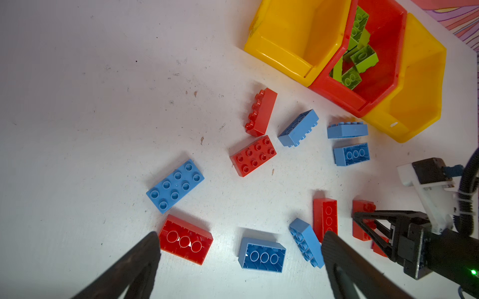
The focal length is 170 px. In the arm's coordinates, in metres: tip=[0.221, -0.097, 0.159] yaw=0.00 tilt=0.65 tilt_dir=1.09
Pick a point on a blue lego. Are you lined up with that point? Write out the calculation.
Blue lego: at (165, 194)
Going straight down, the gripper lands at: (203, 196)
Error right in the image ≈ -0.048 m
Error up in the image ≈ 0.008 m
Image right, in the arm's axes = (cos(yaw), sin(yaw)) = (cos(0.00), sin(0.00)) = (1.000, 0.000)
Image up, in the arm's axes = (-sin(yaw), cos(yaw)) = (0.000, 1.000)
Move = error right * image right + error up * image up = -0.048 * (1.000, 0.000) + 0.008 * (0.000, 1.000) = (-0.048, 0.008) m
Goal = tip + move = (0.221, -0.097) + (-0.048, 0.008) = (0.173, -0.089) m
Distance to move = sqrt((-0.048)^2 + 0.008^2) = 0.049 m
Lined up (within 0.02 m)? 0.049 >= 0.02, so no
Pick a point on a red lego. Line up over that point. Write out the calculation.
Red lego: at (187, 241)
Going straight down, the gripper lands at: (203, 196)
Error right in the image ≈ -0.021 m
Error up in the image ≈ -0.047 m
Image right, in the arm's axes = (cos(yaw), sin(yaw)) = (cos(0.00), sin(0.00)) = (1.000, 0.000)
Image up, in the arm's axes = (-sin(yaw), cos(yaw)) = (0.000, 1.000)
Move = error right * image right + error up * image up = -0.021 * (1.000, 0.000) + (-0.047) * (0.000, 1.000) = (-0.021, -0.047) m
Goal = tip + move = (0.221, -0.097) + (-0.021, -0.047) = (0.200, -0.144) m
Distance to move = sqrt((-0.021)^2 + (-0.047)^2) = 0.051 m
Lined up before the move (within 0.02 m)? 0.051 >= 0.02, so no
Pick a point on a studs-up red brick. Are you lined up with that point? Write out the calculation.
Studs-up red brick: at (251, 157)
Going straight down, the gripper lands at: (203, 196)
Error right in the image ≈ 0.066 m
Error up in the image ≈ 0.052 m
Image right, in the arm's axes = (cos(yaw), sin(yaw)) = (cos(0.00), sin(0.00)) = (1.000, 0.000)
Image up, in the arm's axes = (-sin(yaw), cos(yaw)) = (0.000, 1.000)
Move = error right * image right + error up * image up = 0.066 * (1.000, 0.000) + 0.052 * (0.000, 1.000) = (0.066, 0.052) m
Goal = tip + move = (0.221, -0.097) + (0.066, 0.052) = (0.287, -0.045) m
Distance to move = sqrt(0.066^2 + 0.052^2) = 0.084 m
Lined up (within 0.02 m)? 0.084 >= 0.02, so no
